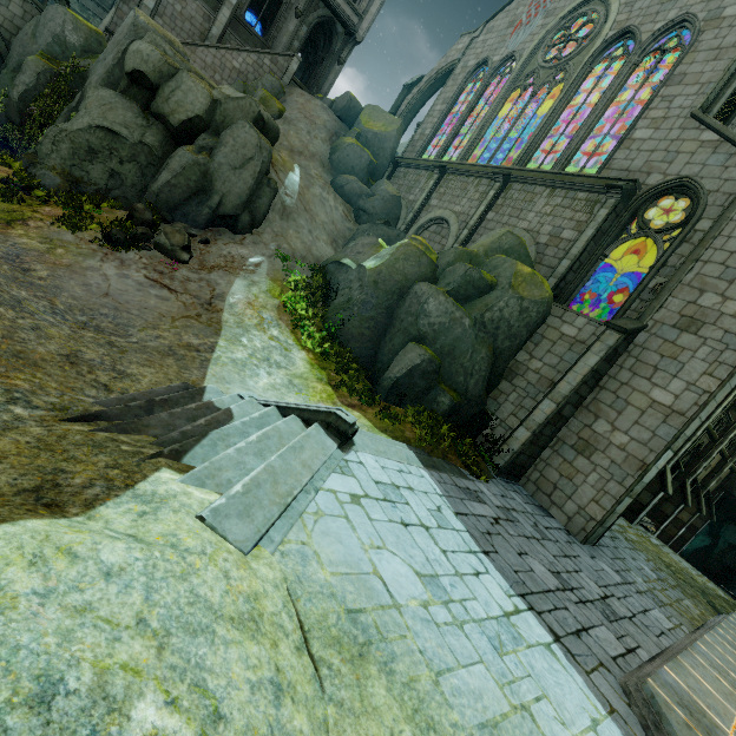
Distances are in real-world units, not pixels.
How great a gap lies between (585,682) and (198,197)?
54.4 feet

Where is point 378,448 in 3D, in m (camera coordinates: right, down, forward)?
(0.21, 1.72, 8.05)

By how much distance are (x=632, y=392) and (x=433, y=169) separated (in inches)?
671

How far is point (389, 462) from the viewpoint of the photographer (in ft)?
25.5

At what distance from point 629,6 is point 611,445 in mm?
19300

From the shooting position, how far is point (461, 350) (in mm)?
12239

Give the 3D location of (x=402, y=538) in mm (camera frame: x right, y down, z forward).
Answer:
(509, 2492, 5540)

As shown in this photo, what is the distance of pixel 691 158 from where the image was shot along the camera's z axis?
12.5 metres

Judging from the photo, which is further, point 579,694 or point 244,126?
point 244,126

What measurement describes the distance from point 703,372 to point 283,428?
11378 millimetres

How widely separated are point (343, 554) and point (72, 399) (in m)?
4.43

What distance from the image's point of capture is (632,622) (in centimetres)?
800

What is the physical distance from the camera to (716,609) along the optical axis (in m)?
13.8

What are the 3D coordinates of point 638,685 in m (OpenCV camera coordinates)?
(3.91, 4.59, 5.48)

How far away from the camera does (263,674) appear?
261 cm

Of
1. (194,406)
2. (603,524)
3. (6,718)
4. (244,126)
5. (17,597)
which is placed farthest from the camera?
(244,126)

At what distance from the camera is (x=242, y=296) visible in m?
12.5

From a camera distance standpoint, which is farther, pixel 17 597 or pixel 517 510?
pixel 517 510

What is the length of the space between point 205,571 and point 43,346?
5733mm

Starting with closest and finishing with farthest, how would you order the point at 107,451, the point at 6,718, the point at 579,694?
the point at 6,718
the point at 107,451
the point at 579,694

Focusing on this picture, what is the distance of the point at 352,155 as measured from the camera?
22.4m

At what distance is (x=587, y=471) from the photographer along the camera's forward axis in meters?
11.6

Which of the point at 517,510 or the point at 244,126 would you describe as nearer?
the point at 517,510
